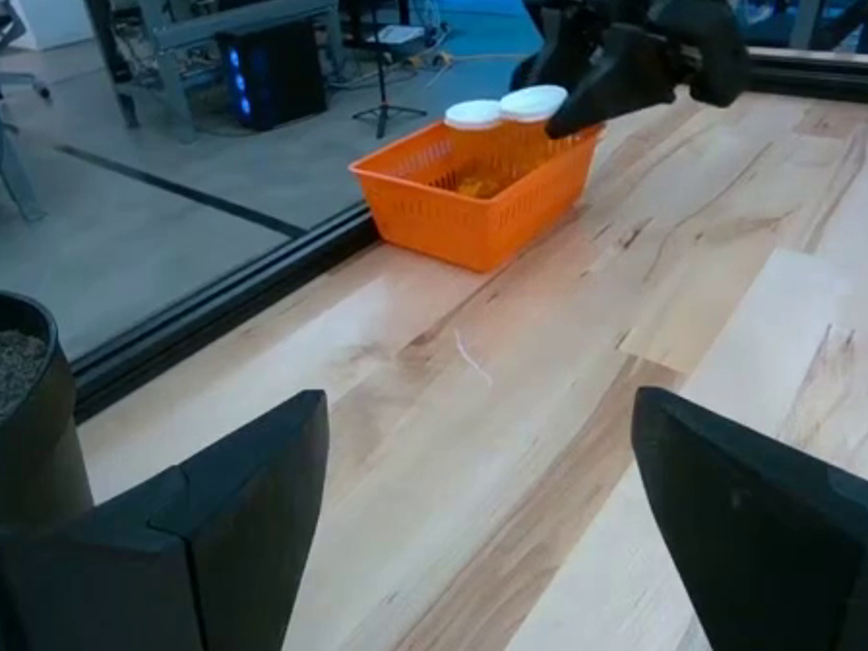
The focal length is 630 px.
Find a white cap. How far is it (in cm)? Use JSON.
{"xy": [529, 105], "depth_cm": 40.7}
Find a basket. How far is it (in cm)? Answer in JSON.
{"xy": [469, 231], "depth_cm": 37.3}
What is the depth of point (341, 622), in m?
0.213
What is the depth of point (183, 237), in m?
2.291
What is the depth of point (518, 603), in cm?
21.4
